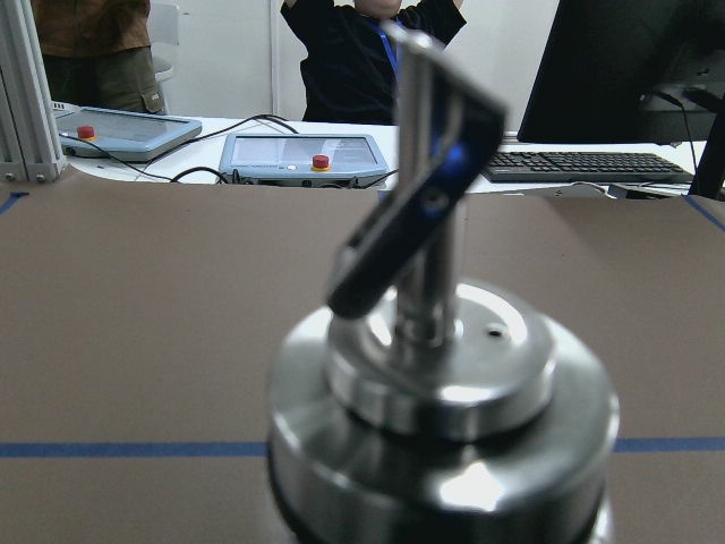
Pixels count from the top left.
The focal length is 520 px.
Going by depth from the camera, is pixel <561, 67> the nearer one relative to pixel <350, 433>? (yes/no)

no

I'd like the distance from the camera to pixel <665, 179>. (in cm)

about 105 cm

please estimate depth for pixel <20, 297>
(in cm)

about 41 cm

